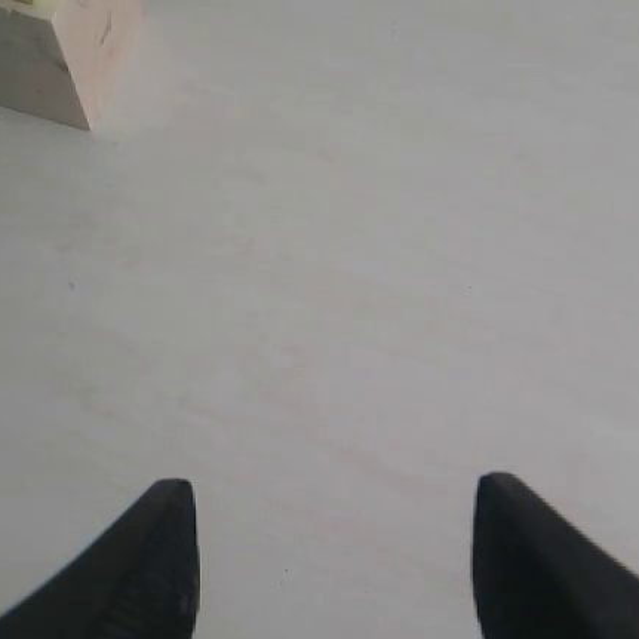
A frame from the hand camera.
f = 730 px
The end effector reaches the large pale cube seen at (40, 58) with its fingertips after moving 5.0 inches left, 2.8 inches up and 10.0 inches forward.
